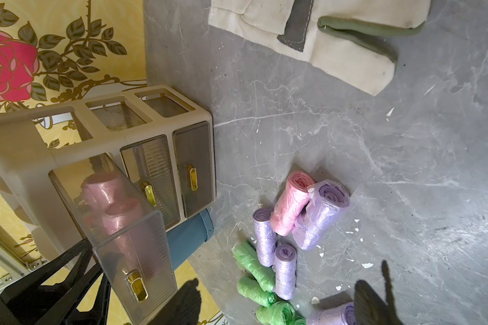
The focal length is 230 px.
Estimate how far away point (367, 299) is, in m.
0.080
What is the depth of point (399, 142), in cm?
21.6
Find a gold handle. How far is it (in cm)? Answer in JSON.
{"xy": [192, 168], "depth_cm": 40.8}
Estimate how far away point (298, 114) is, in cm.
28.3
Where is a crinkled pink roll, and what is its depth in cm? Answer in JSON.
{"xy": [294, 198], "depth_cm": 29.3}
